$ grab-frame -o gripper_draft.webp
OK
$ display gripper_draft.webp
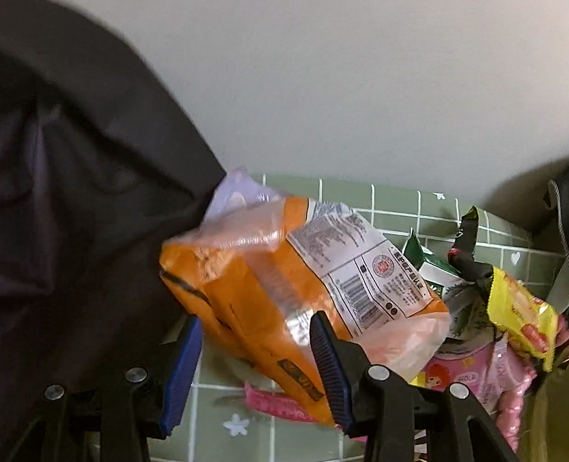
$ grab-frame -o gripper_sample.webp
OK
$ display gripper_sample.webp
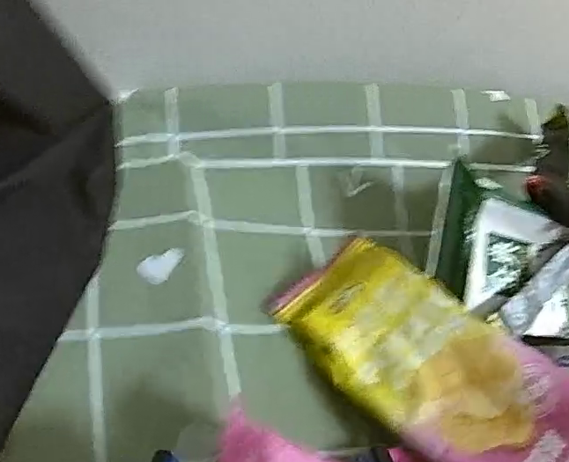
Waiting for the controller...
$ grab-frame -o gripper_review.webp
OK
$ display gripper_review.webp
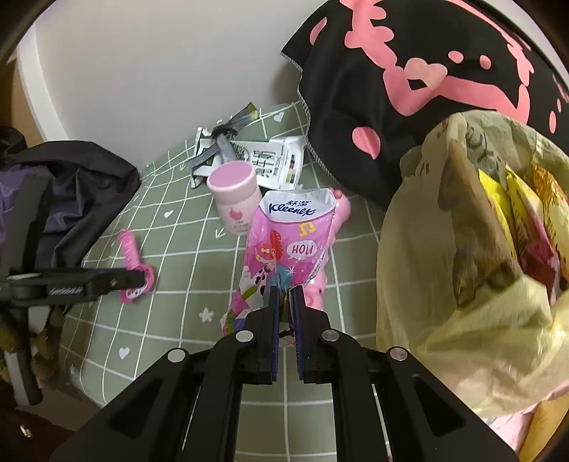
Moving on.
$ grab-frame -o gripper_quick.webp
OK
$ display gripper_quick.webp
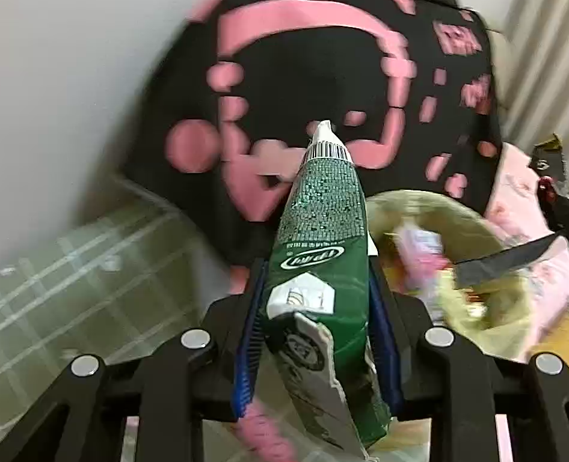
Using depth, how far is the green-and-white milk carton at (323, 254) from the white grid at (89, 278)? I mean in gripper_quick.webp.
29.1 centimeters.
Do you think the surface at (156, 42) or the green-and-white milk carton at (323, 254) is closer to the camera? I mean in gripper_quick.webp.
The green-and-white milk carton at (323, 254).
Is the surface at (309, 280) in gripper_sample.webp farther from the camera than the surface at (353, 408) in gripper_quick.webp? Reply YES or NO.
YES.
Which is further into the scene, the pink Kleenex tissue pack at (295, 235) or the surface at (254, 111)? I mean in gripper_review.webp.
The surface at (254, 111).
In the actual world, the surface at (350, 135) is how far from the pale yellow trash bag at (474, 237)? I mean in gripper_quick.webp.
18.6 centimeters.
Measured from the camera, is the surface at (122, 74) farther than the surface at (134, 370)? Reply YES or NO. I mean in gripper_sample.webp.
YES.
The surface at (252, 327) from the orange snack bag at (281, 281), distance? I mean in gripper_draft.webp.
3.1 centimeters.
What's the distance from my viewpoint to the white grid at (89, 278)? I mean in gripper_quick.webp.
31.9 centimeters.
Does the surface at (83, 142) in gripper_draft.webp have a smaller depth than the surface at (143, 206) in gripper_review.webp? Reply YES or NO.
YES.
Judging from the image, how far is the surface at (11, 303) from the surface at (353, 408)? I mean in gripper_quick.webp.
34.6 centimeters.
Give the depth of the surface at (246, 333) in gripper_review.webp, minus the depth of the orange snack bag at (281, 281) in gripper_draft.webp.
-7.9 centimeters.
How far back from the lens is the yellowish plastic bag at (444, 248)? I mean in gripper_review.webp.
9.6 centimeters.
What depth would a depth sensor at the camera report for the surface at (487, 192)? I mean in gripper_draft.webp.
26.1 centimeters.
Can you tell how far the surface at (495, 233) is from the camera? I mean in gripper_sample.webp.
21.5 centimeters.
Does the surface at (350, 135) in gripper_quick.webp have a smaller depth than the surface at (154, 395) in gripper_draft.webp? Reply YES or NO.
NO.
